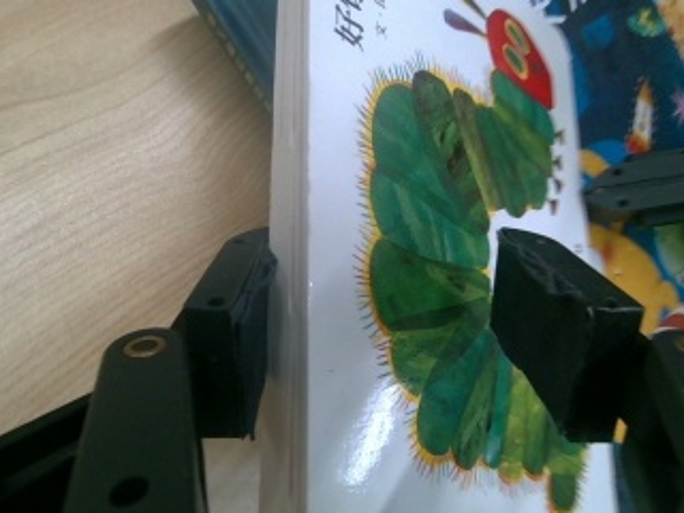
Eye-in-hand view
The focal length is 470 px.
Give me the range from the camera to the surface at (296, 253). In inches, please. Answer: Depth: 4 in.
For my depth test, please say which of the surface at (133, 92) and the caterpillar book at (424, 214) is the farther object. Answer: The more distant is the surface at (133, 92).
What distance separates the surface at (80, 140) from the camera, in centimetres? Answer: Close to 14 cm.
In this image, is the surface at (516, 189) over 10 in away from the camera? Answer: No
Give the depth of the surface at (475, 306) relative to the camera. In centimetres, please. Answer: Depth: 12 cm.
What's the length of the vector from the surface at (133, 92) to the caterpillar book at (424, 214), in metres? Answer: It comes to 0.10 m.
